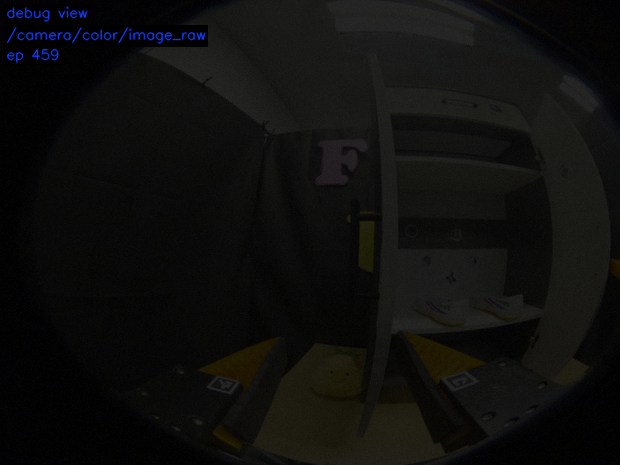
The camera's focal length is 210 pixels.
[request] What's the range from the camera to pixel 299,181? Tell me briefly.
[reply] Roughly 34.7 centimetres from the viewpoint.
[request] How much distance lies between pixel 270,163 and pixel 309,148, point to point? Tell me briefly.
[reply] Just about 7.8 centimetres.
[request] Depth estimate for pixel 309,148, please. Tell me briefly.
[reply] Looks like 35.6 centimetres.
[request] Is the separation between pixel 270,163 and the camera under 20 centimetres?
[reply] nope
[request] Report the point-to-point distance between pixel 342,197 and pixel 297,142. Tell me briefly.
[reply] Roughly 15.9 centimetres in a straight line.
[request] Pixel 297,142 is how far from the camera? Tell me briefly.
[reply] It's 36.4 centimetres away.
